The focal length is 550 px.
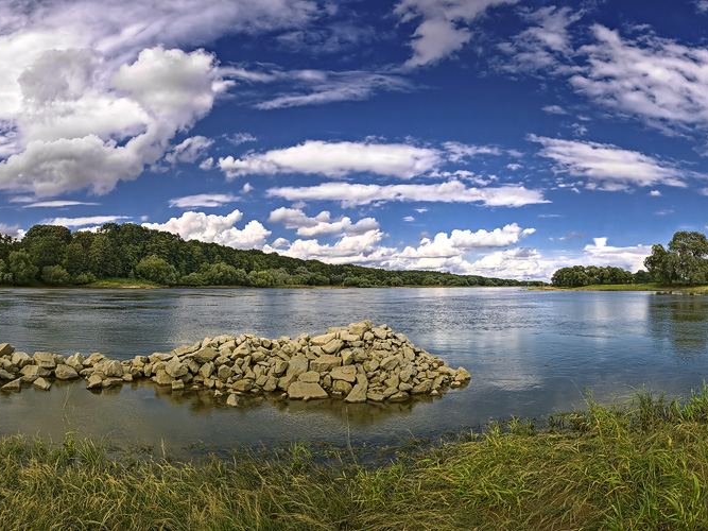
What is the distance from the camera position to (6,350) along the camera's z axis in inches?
581

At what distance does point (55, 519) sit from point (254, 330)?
80.0 feet

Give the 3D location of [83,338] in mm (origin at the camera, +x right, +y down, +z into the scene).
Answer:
(-11947, 3224, 23321)

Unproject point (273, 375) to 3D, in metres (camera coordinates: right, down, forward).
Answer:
(-2.00, 2.69, 13.21)

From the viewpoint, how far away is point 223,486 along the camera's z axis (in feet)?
19.0

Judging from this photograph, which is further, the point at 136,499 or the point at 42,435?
the point at 42,435

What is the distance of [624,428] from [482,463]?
10.4 ft

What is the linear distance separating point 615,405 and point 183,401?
29.7ft

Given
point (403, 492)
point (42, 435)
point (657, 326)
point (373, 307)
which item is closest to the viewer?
point (403, 492)

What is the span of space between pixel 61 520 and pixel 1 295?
76.3 meters

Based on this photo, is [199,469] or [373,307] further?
[373,307]

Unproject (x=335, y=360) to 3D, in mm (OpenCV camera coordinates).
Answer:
(-484, 2351, 13448)

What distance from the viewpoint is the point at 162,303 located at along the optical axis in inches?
2247

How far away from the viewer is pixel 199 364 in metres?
14.0

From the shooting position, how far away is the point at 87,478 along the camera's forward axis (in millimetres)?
5919

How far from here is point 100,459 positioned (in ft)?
23.8

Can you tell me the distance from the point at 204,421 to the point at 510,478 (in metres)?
6.73

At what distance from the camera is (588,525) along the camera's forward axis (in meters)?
4.56

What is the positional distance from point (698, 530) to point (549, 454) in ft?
6.03

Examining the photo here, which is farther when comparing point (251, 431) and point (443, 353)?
point (443, 353)

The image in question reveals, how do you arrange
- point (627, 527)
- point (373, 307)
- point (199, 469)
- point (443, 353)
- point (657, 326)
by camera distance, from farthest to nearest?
point (373, 307) → point (657, 326) → point (443, 353) → point (199, 469) → point (627, 527)

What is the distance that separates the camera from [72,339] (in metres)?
22.9

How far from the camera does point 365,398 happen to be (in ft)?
40.0
